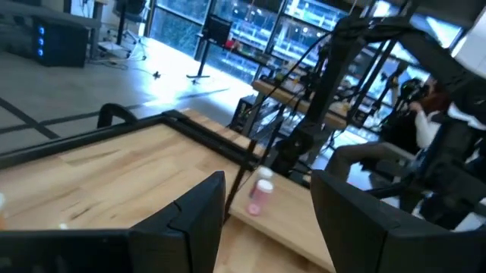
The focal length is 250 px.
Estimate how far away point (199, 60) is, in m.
4.613
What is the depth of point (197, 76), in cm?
443.3
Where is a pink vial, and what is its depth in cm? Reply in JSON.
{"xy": [263, 189], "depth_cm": 40.4}
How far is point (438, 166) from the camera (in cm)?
41.6
